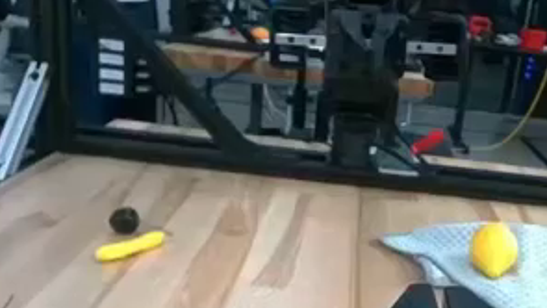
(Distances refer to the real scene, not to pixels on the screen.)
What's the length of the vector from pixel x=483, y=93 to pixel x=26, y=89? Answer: about 438.6 cm
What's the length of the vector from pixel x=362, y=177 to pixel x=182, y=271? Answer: about 31.2 cm
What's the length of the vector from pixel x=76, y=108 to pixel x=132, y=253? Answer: about 34.5 cm
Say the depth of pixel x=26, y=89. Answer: about 76.2 cm
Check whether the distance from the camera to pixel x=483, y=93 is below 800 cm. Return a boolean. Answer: true
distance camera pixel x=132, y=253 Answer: about 53.8 cm
